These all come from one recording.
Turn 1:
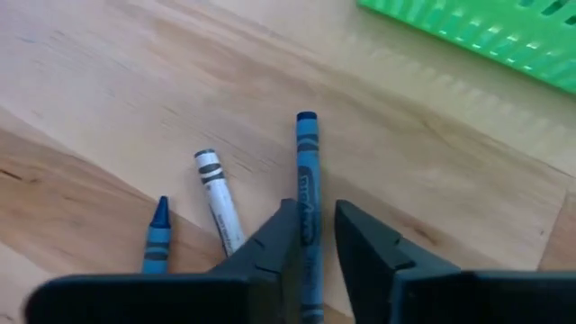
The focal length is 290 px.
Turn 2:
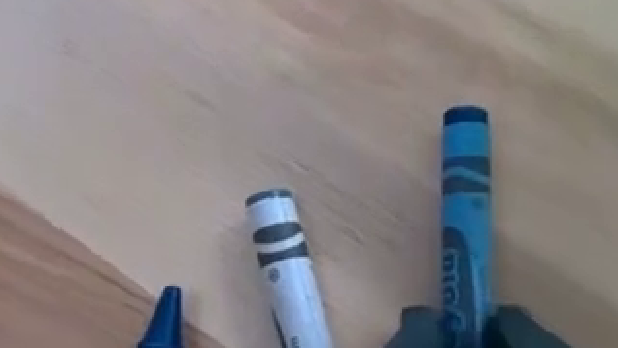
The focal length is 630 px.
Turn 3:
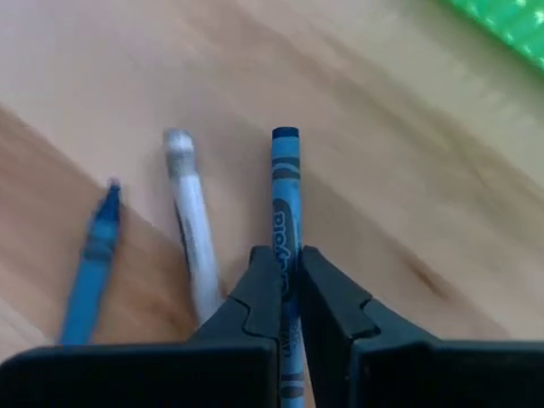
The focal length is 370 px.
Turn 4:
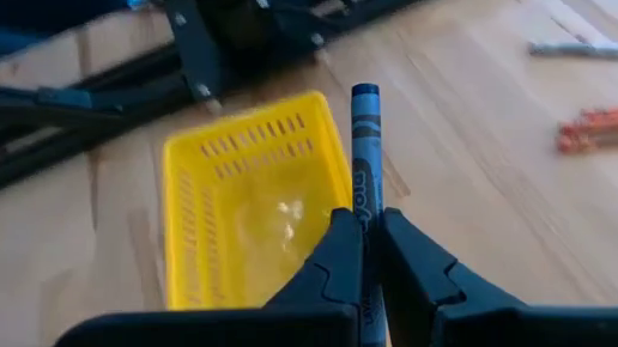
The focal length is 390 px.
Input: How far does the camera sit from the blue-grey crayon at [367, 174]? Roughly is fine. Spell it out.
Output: Ten centimetres
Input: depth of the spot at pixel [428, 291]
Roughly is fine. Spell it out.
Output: Six centimetres
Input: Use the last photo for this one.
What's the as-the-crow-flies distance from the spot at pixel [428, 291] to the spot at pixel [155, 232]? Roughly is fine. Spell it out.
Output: Twenty-eight centimetres
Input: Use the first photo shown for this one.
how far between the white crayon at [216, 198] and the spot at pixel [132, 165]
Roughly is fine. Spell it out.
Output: Four centimetres
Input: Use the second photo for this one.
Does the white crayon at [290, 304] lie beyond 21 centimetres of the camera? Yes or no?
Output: No
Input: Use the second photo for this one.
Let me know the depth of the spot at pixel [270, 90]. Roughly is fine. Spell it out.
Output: Eleven centimetres
